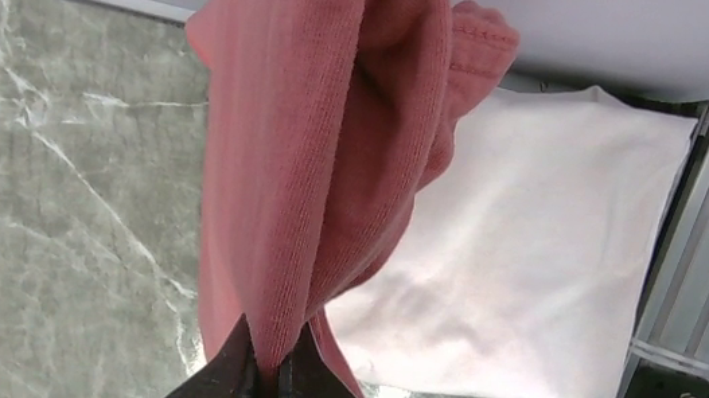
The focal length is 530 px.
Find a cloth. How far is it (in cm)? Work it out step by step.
Pixel: (503, 300)
Endpoints: (459, 394), (547, 94)
Size in the image = sqrt((547 - 459)^2 + (394 - 94)^2) = 313 px
Real size ≈ 21.0 cm
Depth = focal length * real size / size in the image = 530 * 21.0 / 313 = 35.6 cm
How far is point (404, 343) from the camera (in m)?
0.37
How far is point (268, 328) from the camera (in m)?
0.12
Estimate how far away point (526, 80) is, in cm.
37.8
